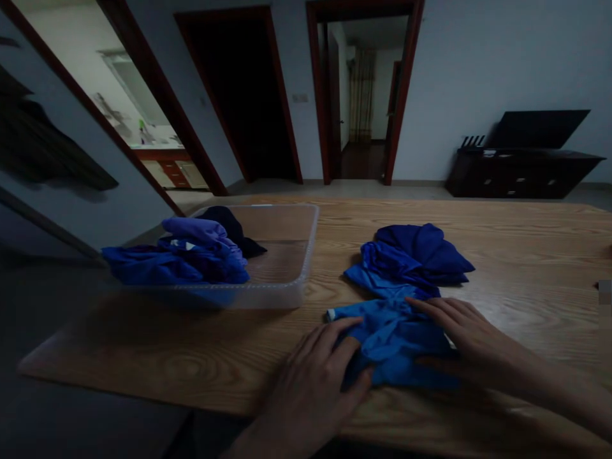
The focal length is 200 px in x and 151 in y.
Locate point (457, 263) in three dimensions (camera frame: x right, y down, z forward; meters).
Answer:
(0.311, 0.094, 0.355)

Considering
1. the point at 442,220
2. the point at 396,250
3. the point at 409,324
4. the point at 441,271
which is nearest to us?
the point at 409,324

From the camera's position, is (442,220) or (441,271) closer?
(441,271)

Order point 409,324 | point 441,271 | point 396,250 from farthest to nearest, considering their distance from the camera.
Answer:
point 396,250
point 441,271
point 409,324

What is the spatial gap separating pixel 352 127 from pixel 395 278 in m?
6.92

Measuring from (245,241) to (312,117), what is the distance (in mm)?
2370

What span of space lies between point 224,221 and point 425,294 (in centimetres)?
48.9

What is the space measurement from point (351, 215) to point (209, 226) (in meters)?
0.45

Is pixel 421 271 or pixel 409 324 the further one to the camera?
pixel 421 271

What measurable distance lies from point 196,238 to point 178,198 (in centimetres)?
350.4

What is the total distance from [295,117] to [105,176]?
186.4 cm

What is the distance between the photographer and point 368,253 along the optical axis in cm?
42.6

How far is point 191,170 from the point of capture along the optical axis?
2.95m

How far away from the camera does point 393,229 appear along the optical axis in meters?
0.50

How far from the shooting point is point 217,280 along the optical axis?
38.2cm

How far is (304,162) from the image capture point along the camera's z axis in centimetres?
263.6

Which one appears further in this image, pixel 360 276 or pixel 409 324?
pixel 360 276

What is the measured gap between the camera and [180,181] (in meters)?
3.30

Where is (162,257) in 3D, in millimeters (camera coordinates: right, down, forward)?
(-201, 55, 322)

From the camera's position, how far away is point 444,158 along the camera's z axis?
203.2 centimetres

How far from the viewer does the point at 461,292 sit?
1.153 ft

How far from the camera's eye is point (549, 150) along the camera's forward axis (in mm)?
1529

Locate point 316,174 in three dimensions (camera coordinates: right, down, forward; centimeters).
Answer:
(17.2, -100.4, 269.6)
